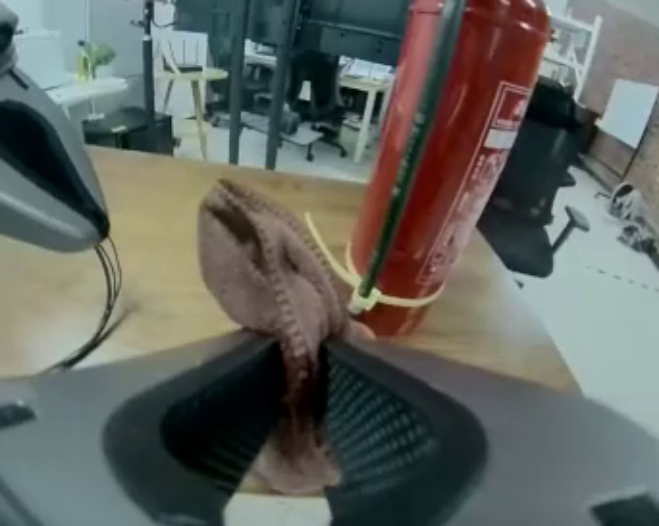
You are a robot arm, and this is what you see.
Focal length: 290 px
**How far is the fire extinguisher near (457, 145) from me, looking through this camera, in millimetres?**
212mm.

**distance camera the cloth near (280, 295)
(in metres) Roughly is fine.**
0.10m.

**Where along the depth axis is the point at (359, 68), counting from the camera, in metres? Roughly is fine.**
2.19m.

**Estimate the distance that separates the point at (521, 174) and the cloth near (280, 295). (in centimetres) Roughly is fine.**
161cm.

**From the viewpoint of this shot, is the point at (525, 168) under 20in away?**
No.

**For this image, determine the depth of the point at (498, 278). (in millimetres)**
514mm.

